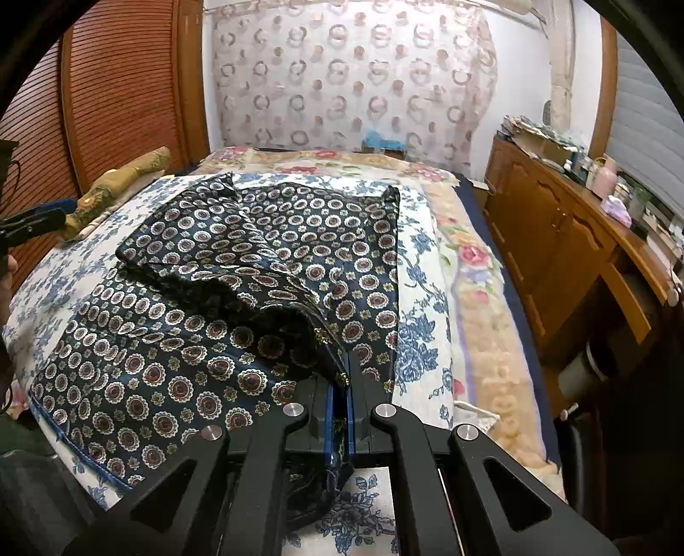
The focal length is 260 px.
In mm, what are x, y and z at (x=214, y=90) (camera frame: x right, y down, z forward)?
(-1089, -1739, 1599)

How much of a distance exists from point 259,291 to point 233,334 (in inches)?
1.20

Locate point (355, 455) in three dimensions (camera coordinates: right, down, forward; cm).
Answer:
(0.4, 4.6, 6.5)

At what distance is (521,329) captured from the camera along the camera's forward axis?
607mm

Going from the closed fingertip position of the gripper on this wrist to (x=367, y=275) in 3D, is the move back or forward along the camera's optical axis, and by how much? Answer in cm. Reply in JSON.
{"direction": "forward", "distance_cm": 6.8}

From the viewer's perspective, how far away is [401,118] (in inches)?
66.21

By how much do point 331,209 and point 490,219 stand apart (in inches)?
79.27

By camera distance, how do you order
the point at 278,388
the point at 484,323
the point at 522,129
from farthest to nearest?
the point at 522,129, the point at 484,323, the point at 278,388

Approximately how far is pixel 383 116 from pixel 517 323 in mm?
1804

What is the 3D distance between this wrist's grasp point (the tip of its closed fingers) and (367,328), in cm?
4.3

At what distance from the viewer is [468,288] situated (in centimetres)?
69.2

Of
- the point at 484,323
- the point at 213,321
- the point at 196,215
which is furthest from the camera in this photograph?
the point at 484,323

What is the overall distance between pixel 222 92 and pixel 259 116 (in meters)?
0.452

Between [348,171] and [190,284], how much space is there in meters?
1.236

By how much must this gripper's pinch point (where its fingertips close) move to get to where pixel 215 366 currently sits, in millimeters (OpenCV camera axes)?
(-70, 4, 2)

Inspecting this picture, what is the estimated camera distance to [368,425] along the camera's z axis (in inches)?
2.94

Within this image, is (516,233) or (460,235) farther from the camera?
(516,233)

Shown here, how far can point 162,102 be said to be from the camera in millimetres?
827

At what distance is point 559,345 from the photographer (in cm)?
104.3

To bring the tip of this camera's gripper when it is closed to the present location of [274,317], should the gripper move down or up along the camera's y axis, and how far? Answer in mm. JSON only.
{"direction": "up", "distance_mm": 23}

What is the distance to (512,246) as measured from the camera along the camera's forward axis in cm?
145.9

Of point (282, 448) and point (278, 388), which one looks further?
point (278, 388)

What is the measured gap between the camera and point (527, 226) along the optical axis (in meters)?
1.270

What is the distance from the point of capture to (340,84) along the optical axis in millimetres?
1559

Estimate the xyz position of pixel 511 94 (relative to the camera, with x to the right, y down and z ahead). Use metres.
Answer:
(1.327, -1.546, 1.306)

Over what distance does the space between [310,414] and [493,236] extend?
207.7cm

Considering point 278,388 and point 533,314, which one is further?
point 533,314
